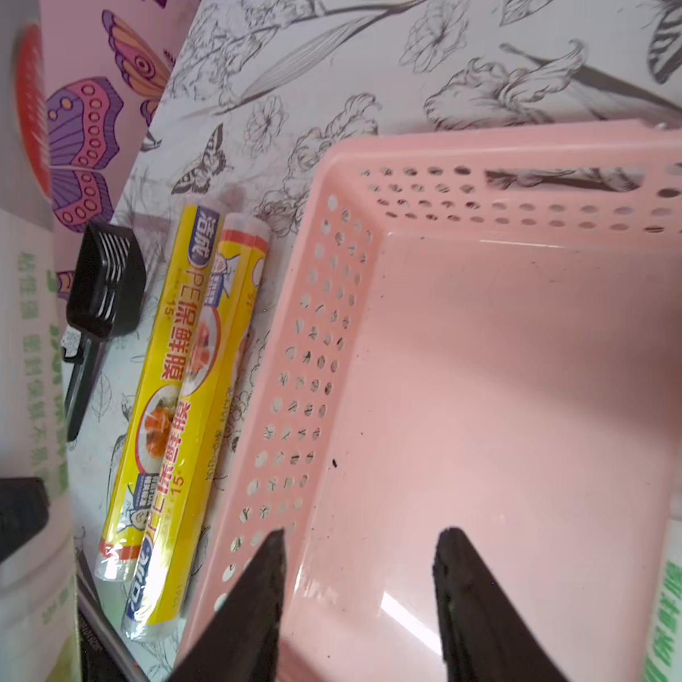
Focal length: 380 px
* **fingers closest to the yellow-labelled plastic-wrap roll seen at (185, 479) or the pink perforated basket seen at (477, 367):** The pink perforated basket.
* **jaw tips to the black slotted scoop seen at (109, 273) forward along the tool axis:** 33cm.
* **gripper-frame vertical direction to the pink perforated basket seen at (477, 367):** Down.
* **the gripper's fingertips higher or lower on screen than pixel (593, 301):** Lower.
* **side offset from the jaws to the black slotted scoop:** 28cm left.
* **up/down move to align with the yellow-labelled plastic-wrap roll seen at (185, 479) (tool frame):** 13cm down.
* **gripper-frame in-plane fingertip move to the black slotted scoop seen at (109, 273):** 28cm left, 4cm down.
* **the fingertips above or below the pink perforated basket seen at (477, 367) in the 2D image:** Below.
